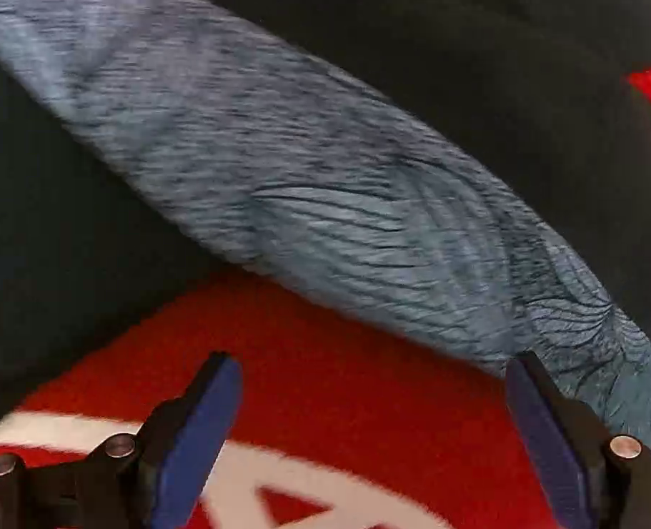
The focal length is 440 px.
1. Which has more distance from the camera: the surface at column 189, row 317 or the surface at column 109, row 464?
surface at column 189, row 317
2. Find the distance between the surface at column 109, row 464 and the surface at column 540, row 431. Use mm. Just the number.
88
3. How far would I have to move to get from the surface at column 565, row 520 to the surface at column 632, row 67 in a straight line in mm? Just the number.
239
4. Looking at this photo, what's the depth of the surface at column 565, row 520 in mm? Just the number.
65
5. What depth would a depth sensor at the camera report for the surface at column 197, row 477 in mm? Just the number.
85
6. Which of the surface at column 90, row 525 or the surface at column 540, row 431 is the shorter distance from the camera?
surface at column 90, row 525
